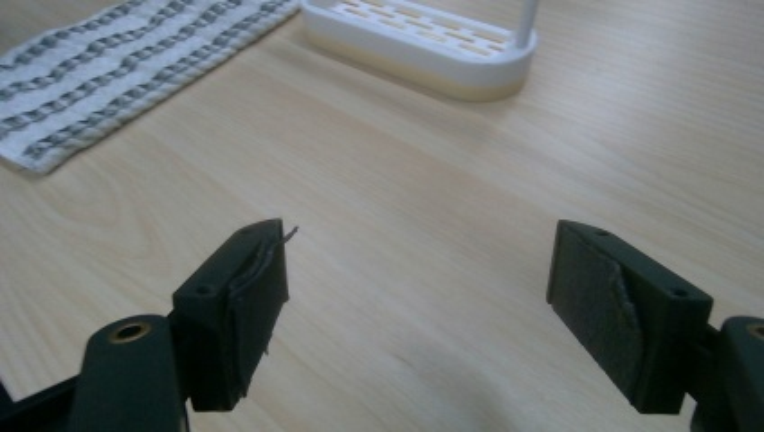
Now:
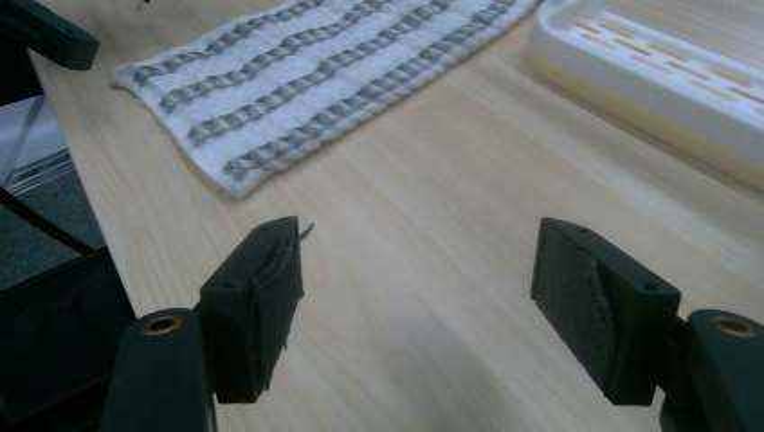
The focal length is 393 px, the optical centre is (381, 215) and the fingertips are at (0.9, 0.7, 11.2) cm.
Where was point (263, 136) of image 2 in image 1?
[63, 122]
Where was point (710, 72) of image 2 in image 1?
[434, 24]
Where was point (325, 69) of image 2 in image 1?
[127, 64]
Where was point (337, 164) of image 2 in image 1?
[138, 137]
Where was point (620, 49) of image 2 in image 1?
[371, 16]
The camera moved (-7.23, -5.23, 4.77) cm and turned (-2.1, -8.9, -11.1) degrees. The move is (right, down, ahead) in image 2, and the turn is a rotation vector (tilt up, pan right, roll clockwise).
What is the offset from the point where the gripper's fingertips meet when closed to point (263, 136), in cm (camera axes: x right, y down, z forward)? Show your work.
Match in image 1: (63, 122)
Lens distortion: small
Corrected for the turn = (63, 122) rotated by (2.1, 8.9, 11.1) degrees = (172, 68)
Parallax in x = 172 - 263 = -91 px
Pixels from centre = 172 - 381 = -209 px
Depth = (focal length * move right - pixels from centre * move ahead) / parallax = (393 * (-7.23) - (-209) * 4.77) / (-91) = (-2841.39 - (-996.93)) / (-91) = -1844.46 / (-91) = 20.3 cm
Right of the camera = (x - centre x) * depth / focal length = (263 - 381) * 20.3 / 393 = -6.1 cm
Down from the camera = (y - centre y) * depth / focal length = (136 - 215) * 20.3 / 393 = -4.1 cm
From the fingertips = (right, down, depth) - fingertips = (-6.1, -4.1, 20.3) - (0.9, 0.7, 11.2) = (-7.0, -4.8, 9.1) cm
Would the fingertips close on that exact spot? no
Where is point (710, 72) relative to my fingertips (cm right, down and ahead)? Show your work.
Match in image 1: (434, 24)
Lens distortion: small
Corrected for the turn = (434, 24) rotated by (2.1, 8.9, 11.1) degrees = (539, 18)
Parallax in x = 539 - 710 = -171 px
Pixels from centre = 539 - 381 = 158 px
Depth = (focal length * move right - pixels from centre * move ahead) / parallax = (393 * (-7.23) - 158 * 4.77) / (-171) = (-2841.39 - 753.66) / (-171) = -3595.05 / (-171) = 21.0 cm
Right of the camera ≈ 17.8 cm
Down from the camera ≈ -7.7 cm
From the fingertips = (right, down, depth) - fingertips = (17.8, -7.7, 21.0) - (0.9, 0.7, 11.2) = (16.9, -8.4, 9.8) cm
Would the fingertips close on that exact spot? no
